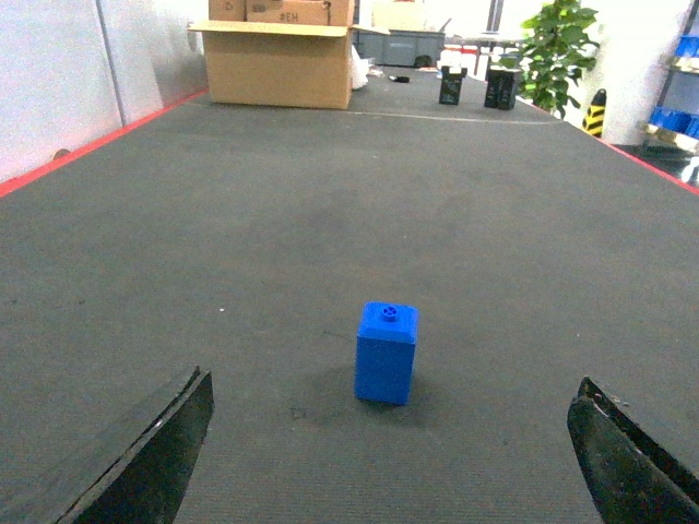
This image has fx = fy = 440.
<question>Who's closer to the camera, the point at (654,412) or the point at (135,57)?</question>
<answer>The point at (654,412)</answer>
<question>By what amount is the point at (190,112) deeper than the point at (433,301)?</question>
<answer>Roughly 844 mm</answer>
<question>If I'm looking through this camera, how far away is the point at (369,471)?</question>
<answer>Roughly 318 mm</answer>
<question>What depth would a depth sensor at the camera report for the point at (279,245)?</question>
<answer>Roughly 614 mm</answer>
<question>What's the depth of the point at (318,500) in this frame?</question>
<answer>Roughly 297 mm</answer>
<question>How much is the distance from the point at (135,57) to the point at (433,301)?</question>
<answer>Roughly 1170 mm</answer>
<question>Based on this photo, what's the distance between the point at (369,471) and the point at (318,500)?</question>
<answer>Roughly 42 mm</answer>
